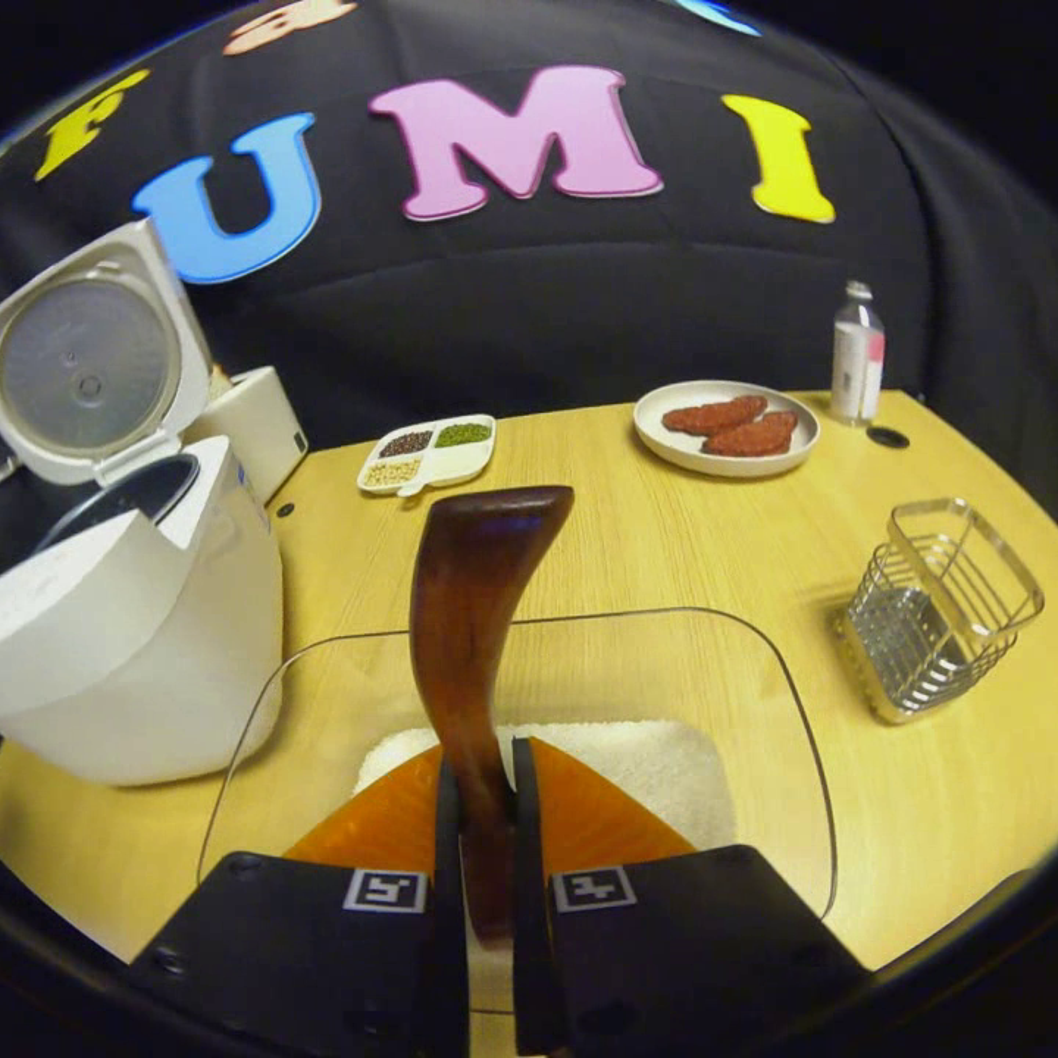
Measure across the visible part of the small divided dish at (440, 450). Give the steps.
Actual size ~ 17.1 cm
Opposite edges: (358, 473), (494, 440)
Size in the image = sqrt((494 - 358)**2 + (473 - 440)**2) = 140 px
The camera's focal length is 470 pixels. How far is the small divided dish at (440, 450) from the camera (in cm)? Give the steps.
Depth = focal length * actual size / size in the image = 470 * 17.1 / 140 = 57.4 cm
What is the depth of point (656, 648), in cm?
27.4
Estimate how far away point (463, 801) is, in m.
0.106
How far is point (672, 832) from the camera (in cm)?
8.0
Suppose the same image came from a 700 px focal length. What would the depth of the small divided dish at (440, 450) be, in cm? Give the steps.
Depth = focal length * actual size / size in the image = 700 * 17.1 / 140 = 85.5 cm
